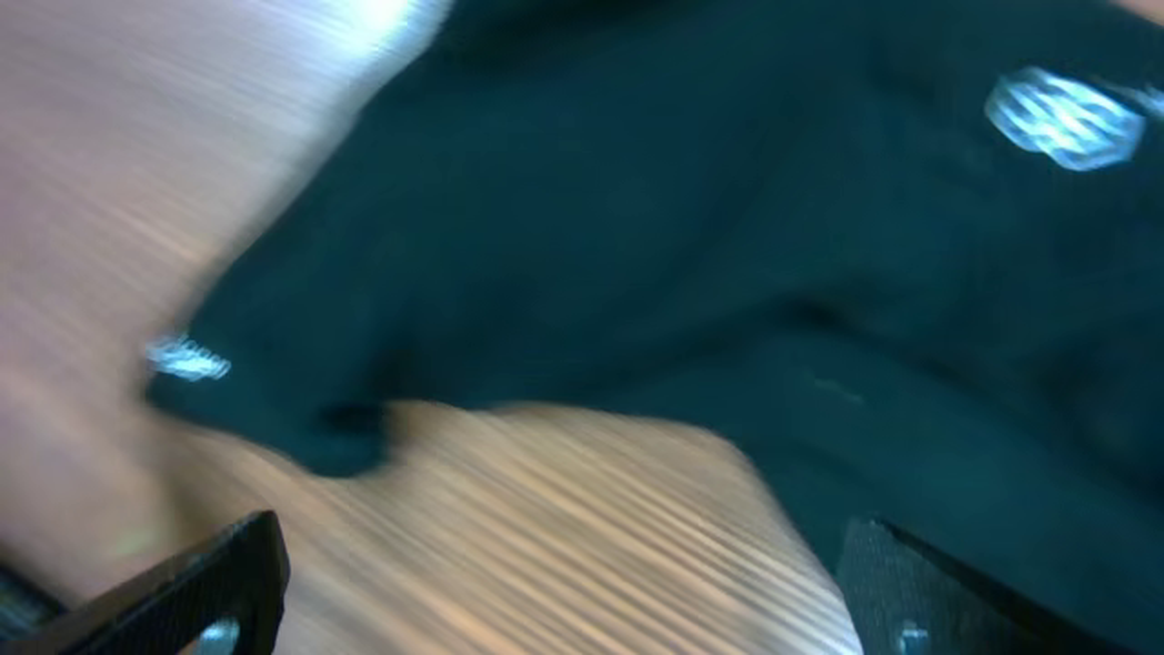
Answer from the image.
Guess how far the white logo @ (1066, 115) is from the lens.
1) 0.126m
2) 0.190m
2
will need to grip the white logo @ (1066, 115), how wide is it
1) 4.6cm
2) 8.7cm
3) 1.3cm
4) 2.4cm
4
